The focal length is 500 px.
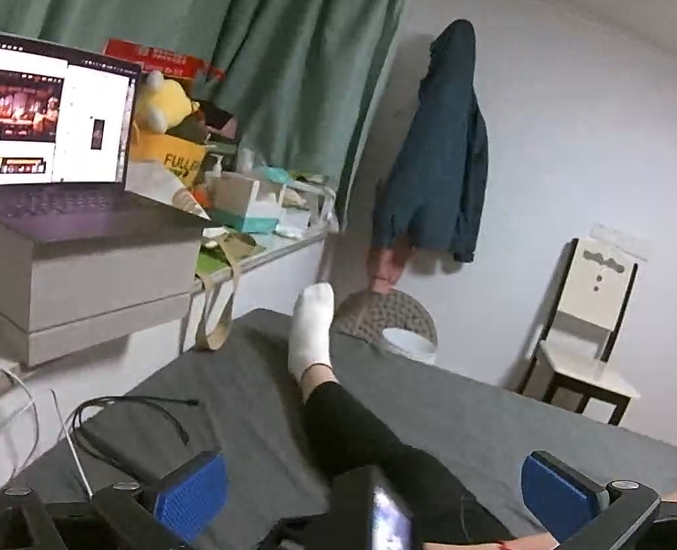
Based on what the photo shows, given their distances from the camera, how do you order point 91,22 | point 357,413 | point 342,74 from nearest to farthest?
point 357,413
point 91,22
point 342,74

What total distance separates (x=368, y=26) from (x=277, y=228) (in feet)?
2.91

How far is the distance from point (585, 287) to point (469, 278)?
589 mm

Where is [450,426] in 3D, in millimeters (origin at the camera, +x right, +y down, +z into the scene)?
(241, 323, 1077)

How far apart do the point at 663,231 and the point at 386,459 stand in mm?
2269

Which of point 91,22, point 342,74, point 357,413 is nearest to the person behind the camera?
point 357,413

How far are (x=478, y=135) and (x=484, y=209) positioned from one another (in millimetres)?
379

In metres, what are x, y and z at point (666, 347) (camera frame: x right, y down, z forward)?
(1.739, 0.332, 2.366)

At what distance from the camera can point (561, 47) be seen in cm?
223.8

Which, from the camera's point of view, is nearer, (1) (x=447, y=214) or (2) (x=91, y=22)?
(2) (x=91, y=22)

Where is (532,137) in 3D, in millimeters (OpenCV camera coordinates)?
(908, -681, 2331)

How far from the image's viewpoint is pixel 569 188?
234.0cm

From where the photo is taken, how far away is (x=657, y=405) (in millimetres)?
2403

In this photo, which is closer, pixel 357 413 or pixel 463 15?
pixel 357 413

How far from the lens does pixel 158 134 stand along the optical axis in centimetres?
134.4

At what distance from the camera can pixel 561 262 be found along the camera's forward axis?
7.821 feet

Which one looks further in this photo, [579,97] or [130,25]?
[579,97]

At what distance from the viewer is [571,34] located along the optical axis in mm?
2217

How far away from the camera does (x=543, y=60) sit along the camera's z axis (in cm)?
226.3

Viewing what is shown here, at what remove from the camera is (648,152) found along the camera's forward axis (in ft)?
7.41

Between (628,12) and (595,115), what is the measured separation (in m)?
0.58

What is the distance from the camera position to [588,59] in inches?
87.70

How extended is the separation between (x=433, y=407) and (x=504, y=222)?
1480 mm
